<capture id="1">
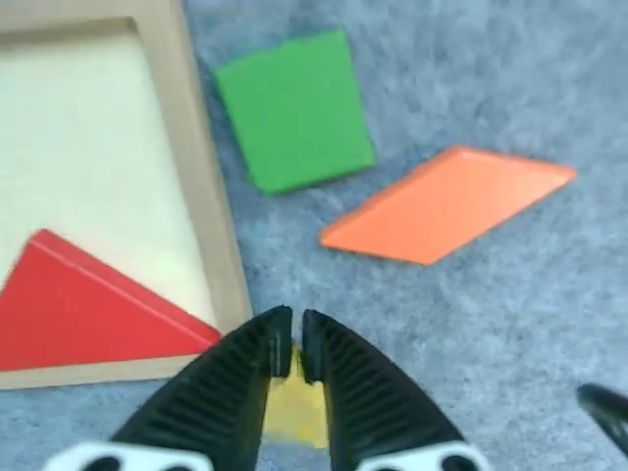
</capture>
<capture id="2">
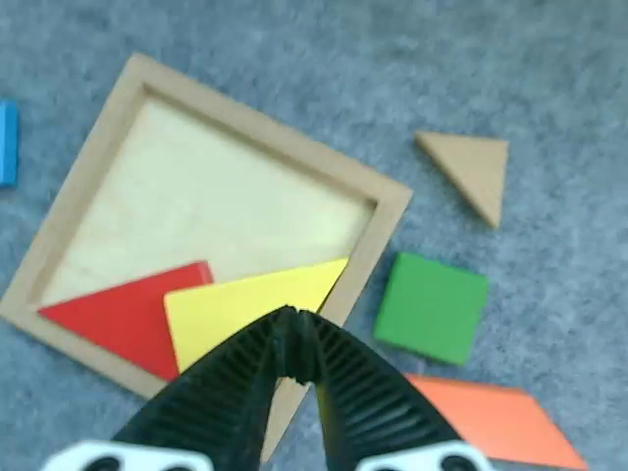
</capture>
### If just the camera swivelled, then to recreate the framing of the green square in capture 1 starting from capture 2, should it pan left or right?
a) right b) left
a)

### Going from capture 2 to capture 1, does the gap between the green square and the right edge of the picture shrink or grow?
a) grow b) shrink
a)

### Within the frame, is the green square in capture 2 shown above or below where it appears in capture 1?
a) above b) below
b)

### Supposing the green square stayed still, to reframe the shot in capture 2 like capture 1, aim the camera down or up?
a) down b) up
a)

